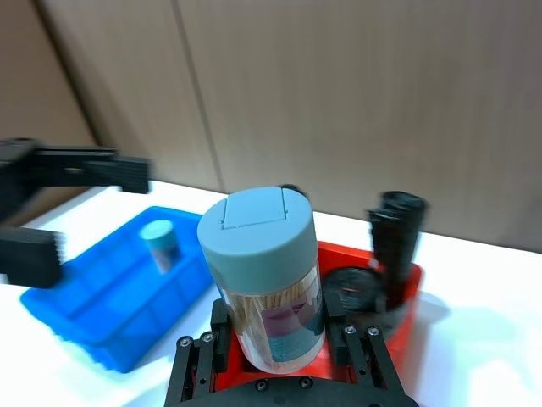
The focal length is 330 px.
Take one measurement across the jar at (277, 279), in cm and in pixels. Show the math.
Physical size ≈ 4.0 cm
Endpoints: (218, 289), (318, 273)
Size in pixels = √((318 − 218)² + (289 − 273)²) = 101 px
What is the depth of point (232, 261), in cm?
11.2
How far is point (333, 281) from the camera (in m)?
0.248
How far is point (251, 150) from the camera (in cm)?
63.9
